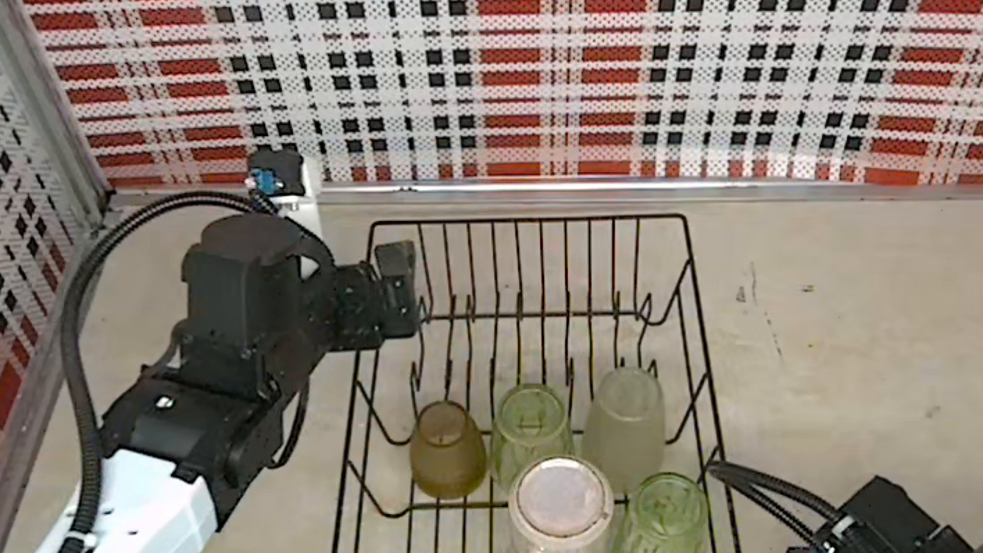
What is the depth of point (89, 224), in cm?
125.9
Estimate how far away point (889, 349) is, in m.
1.10
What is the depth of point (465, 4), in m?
1.10
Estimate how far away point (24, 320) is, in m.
1.14
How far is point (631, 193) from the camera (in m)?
1.31
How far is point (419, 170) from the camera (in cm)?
128.5
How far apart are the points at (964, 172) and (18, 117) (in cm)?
111.0
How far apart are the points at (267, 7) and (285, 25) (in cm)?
2.8
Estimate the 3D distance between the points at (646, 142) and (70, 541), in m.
0.91
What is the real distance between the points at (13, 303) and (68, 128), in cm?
21.4
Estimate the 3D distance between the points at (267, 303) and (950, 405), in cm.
74.4
